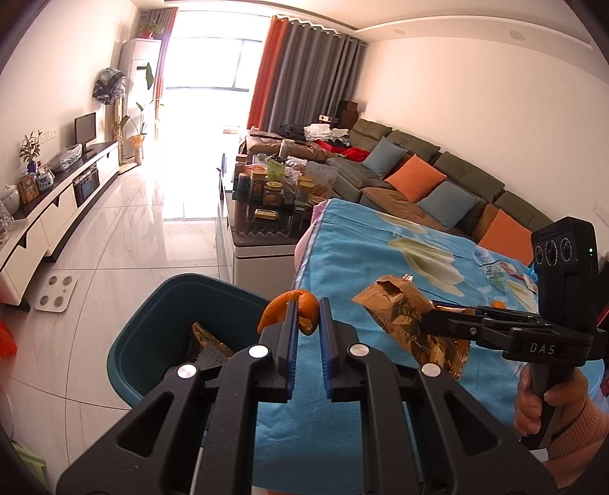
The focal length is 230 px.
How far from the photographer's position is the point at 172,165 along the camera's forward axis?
244.0cm

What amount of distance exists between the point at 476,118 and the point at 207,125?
384.7cm

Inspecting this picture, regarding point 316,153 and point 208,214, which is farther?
point 316,153

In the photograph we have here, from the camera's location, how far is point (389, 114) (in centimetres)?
256.1

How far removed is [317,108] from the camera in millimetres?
3181

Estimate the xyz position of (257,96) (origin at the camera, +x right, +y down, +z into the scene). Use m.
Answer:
(-0.715, -2.160, 2.824)

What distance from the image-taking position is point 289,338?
9.9 cm

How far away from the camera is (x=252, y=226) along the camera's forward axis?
96.0 cm

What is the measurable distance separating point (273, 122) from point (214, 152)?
0.97 meters

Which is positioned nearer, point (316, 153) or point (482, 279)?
point (482, 279)

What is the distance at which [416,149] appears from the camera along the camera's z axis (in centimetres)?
201.8

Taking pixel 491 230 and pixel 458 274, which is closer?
pixel 458 274

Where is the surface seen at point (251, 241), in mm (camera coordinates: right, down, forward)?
(-213, -20, 875)

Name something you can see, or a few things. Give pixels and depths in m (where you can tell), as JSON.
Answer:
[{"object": "small orange scrap", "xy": [498, 305]}, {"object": "teal bin", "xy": [168, 324]}, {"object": "tabletop", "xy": [381, 267], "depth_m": 0.309}]

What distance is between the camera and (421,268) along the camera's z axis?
0.33 m

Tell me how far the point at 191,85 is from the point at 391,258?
419.4 centimetres

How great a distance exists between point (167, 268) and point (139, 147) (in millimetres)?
2110

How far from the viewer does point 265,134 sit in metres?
2.61
